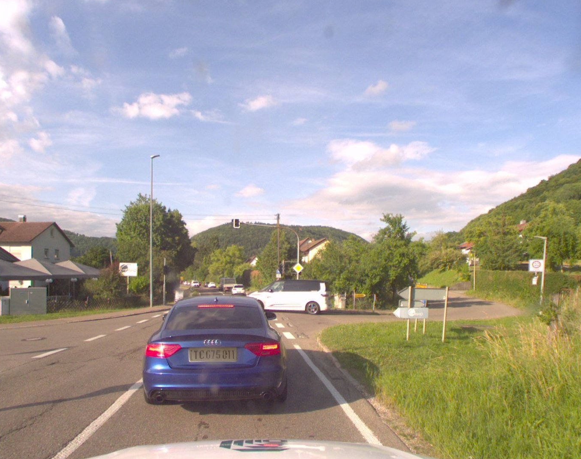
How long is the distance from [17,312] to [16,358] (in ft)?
49.8

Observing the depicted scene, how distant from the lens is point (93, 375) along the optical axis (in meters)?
6.65

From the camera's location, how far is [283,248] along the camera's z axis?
5359 cm

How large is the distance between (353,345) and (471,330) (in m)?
7.91

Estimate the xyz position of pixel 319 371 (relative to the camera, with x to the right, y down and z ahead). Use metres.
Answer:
(0.49, 2.45, 7.06)

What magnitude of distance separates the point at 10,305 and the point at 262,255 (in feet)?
123

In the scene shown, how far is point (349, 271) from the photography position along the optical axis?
1134 inches

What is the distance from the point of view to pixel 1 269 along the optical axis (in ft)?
76.5

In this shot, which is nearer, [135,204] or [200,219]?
[200,219]

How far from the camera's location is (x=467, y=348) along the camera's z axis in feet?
36.0

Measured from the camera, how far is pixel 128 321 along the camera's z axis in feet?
61.0

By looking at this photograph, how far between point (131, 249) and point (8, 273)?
33.2 metres

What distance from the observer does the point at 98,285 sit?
27.6 meters

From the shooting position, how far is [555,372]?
533cm

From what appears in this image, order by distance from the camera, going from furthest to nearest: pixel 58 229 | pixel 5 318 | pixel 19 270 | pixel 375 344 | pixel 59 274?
1. pixel 58 229
2. pixel 59 274
3. pixel 19 270
4. pixel 5 318
5. pixel 375 344

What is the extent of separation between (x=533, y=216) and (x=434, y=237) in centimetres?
1907

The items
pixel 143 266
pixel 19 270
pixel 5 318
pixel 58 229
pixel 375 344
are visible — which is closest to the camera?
pixel 375 344

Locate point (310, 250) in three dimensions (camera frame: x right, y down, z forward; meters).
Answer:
(3.41, 4.37, 80.78)

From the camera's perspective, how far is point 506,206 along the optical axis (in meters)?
48.3

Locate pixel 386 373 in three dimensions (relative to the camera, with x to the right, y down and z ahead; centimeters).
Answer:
(147, 222, 638)

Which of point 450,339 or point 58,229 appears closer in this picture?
point 450,339

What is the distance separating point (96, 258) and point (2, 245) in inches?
456
